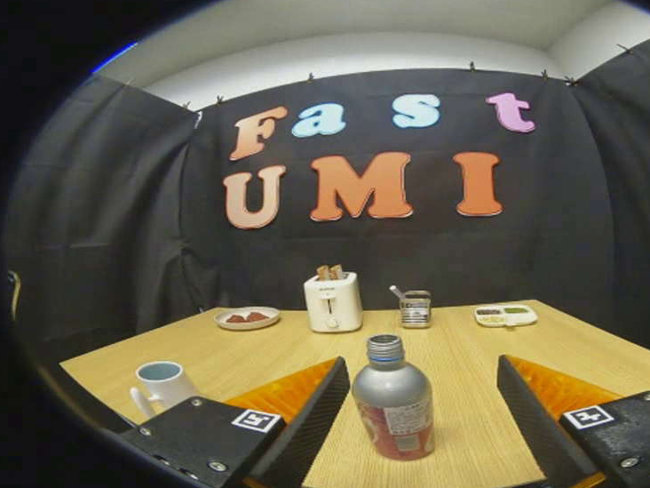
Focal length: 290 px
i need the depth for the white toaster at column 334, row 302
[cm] 73.4 cm.
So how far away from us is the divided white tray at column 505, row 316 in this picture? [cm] 61.7 cm.
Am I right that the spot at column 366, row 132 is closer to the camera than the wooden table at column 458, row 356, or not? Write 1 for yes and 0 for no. 0
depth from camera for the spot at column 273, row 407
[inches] 3.7 in.
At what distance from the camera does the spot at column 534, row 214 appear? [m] 0.779 m.
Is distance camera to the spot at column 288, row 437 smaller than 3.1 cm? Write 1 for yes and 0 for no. 0
